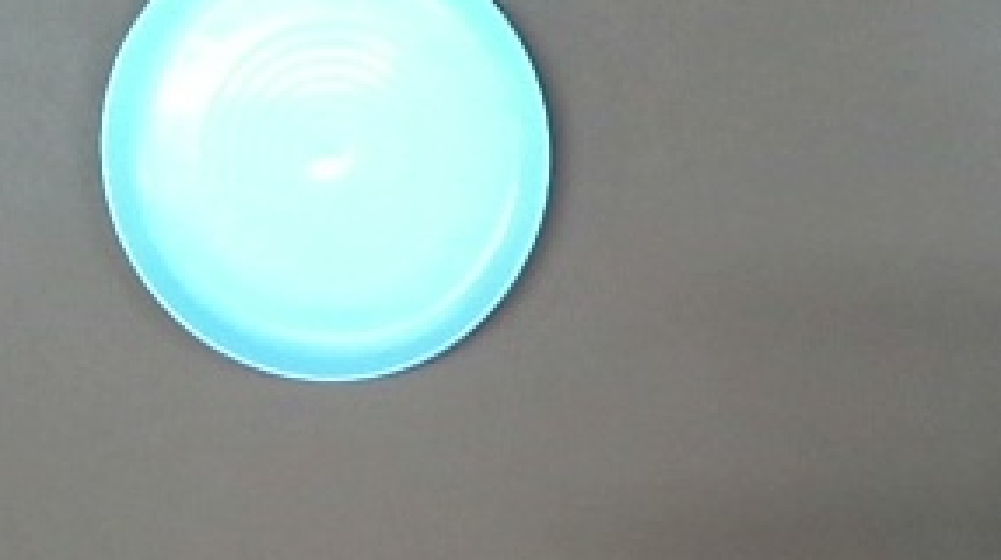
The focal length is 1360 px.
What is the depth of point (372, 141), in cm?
57.2
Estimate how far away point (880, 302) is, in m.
0.590
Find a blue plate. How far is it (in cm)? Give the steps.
Pixel: (323, 113)
Endpoints: (103, 150), (547, 150)
Size in the image = 547 - 103 = 444 px
Real size ~ 18.6 cm
Distance from the camera = focal length * real size / size in the image = 1360 * 18.6 / 444 = 57.0 cm
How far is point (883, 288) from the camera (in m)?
0.589
